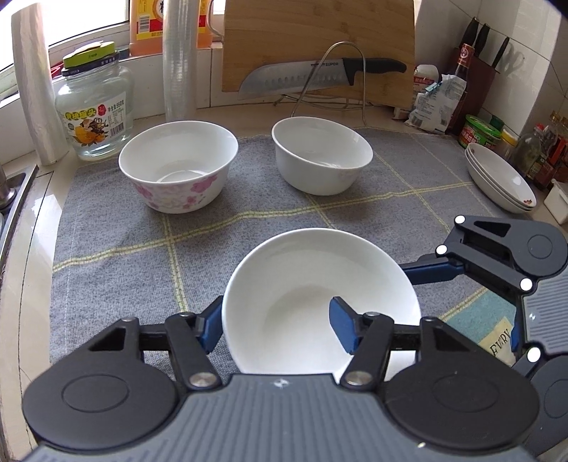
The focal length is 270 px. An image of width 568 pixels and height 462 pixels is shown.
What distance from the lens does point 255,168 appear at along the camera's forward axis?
286mm

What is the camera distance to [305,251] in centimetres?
17.0

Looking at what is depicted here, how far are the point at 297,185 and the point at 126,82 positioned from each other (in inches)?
10.21

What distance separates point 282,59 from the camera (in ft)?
1.045

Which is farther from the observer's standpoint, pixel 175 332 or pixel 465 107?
pixel 465 107

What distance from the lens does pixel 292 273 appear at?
0.170 m

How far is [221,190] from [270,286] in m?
0.133

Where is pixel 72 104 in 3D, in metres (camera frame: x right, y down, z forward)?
(-0.246, -0.158, 0.208)

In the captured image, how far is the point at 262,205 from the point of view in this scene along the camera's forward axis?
0.822ft

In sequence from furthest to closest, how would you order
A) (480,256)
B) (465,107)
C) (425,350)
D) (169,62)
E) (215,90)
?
1. (465,107)
2. (215,90)
3. (169,62)
4. (480,256)
5. (425,350)

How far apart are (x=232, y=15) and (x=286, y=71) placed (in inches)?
4.72

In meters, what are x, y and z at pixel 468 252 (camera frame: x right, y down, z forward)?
(0.111, 0.008, 0.128)

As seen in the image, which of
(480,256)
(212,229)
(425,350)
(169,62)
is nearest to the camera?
(425,350)

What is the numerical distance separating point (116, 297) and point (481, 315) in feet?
1.090

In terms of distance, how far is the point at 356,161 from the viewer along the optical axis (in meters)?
0.278

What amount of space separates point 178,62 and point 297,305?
0.317m

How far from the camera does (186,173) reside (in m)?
0.264

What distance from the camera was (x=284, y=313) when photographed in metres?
0.165

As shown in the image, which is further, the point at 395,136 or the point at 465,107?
the point at 465,107

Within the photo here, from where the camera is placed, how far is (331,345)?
0.160m

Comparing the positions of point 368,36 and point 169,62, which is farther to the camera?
point 368,36

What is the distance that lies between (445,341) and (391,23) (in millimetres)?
512

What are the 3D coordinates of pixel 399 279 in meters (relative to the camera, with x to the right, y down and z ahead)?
(0.073, 0.025, 0.150)
